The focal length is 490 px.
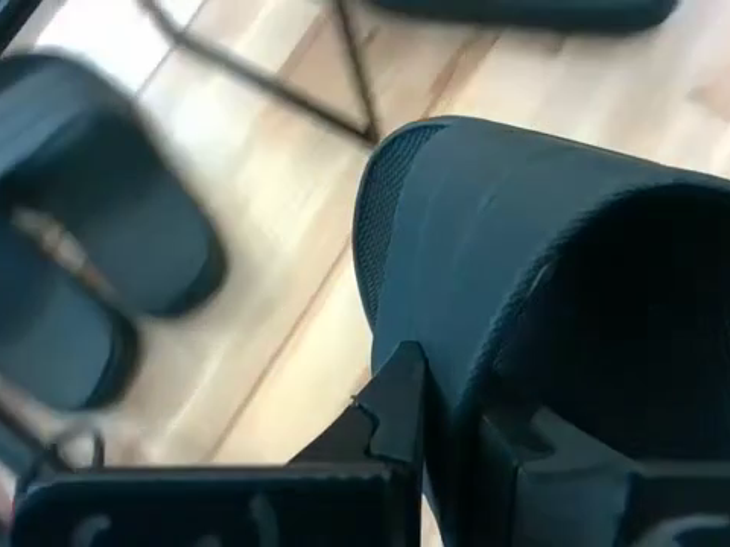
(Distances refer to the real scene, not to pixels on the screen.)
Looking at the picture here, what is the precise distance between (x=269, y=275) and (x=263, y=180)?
0.074m

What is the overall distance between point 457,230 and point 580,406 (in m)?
0.066

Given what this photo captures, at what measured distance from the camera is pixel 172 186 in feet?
1.186

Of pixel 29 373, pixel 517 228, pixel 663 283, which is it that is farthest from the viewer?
pixel 29 373

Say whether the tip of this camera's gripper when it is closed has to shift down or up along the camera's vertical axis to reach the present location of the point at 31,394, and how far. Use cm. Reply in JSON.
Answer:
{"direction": "down", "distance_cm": 5.9}

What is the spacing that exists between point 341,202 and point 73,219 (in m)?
0.193

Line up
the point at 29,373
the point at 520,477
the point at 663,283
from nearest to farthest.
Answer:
the point at 520,477
the point at 663,283
the point at 29,373

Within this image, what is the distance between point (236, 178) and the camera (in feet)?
1.226

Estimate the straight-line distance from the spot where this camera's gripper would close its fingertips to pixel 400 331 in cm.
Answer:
1.1

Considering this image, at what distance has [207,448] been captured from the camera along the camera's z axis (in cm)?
33.0

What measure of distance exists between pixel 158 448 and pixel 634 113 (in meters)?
0.410

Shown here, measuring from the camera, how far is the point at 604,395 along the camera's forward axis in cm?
12.8

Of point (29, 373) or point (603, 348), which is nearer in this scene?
point (603, 348)

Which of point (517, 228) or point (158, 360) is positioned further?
point (158, 360)

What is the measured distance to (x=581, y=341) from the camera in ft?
0.433

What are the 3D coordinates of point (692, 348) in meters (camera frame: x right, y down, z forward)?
(0.081, 0.019, 0.118)

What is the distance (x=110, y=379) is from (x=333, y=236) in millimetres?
177

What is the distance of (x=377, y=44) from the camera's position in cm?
38.3

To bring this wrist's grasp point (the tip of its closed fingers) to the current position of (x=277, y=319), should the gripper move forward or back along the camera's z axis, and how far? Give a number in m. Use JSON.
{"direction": "forward", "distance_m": 0.236}

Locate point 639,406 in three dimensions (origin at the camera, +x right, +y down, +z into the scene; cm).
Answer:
(7.1, 3.5, 12.4)

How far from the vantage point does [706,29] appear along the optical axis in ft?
1.183

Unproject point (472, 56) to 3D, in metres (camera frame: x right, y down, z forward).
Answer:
(0.082, -0.165, 0.373)

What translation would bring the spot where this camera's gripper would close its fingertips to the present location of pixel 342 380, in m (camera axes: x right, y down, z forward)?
(-0.029, 0.051, 0.220)

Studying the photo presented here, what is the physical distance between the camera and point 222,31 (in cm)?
40.6

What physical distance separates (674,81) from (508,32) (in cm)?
12.7

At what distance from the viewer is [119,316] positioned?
0.335m

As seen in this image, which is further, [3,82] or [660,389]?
[3,82]
